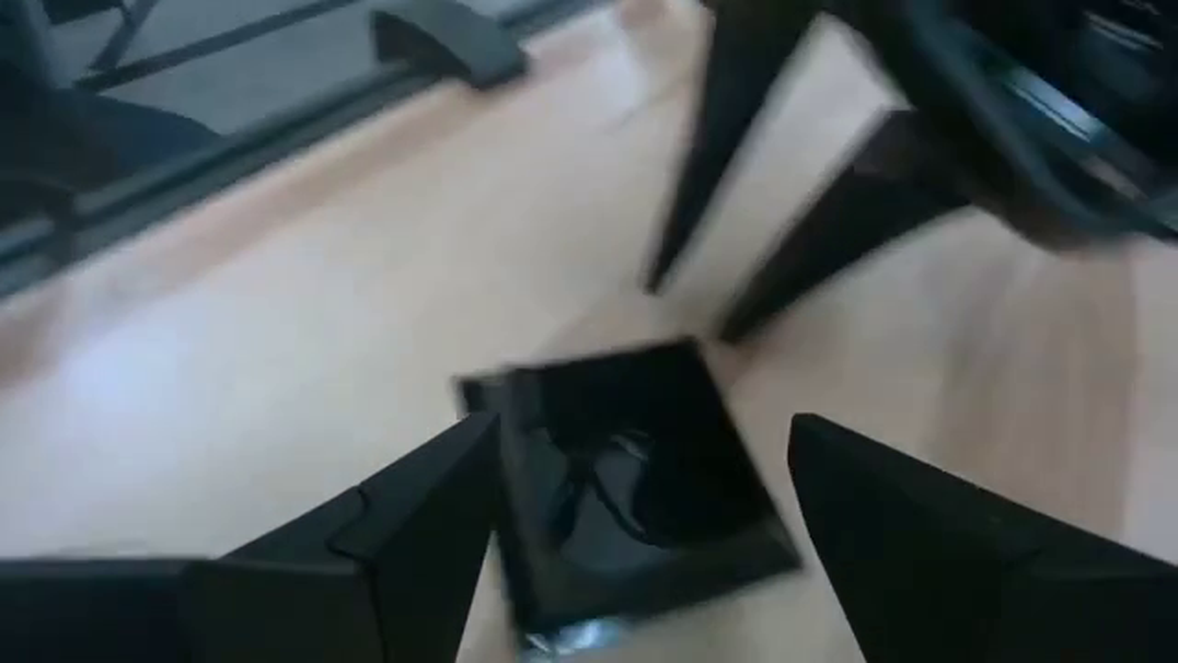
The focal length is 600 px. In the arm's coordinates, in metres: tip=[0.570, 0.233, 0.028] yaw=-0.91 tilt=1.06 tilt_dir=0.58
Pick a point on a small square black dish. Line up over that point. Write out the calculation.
Small square black dish: at (639, 525)
Where the gripper would land: (627, 486)
Offset right in the image ≈ 0.002 m
Offset up in the image ≈ -0.008 m
Image right, in the arm's axes = (cos(yaw), sin(yaw)) = (cos(-0.91), sin(-0.91)) = (0.614, -0.790)
Image up, in the arm's axes = (-sin(yaw), cos(yaw)) = (0.790, 0.614)
Move = offset right * image right + offset up * image up = 0.002 * (0.614, -0.790) + (-0.008) * (0.790, 0.614) = (-0.005, -0.006) m
Goal = tip + move = (0.570, 0.233) + (-0.005, -0.006) = (0.565, 0.227) m
Length of the move = sqrt((-0.005)^2 + (-0.006)^2) = 0.008 m
Lined up before the move (within 0.02 m)? 0.008 < 0.02, so yes
